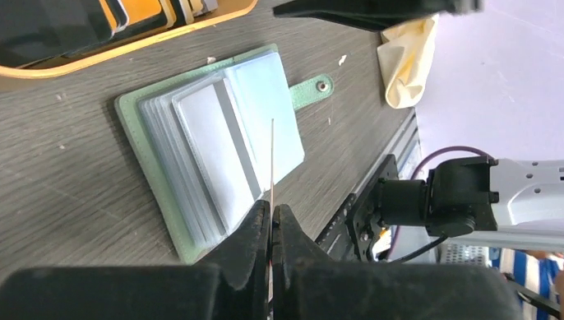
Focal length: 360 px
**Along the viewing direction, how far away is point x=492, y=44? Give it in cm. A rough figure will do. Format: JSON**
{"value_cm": 62}

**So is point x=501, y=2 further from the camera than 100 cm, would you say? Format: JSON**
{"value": false}

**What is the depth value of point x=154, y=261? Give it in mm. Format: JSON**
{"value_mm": 198}

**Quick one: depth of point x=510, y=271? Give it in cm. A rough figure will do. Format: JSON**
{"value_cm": 140}

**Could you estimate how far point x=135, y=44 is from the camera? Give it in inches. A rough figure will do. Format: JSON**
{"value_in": 6}

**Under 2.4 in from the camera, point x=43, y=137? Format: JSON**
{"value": false}

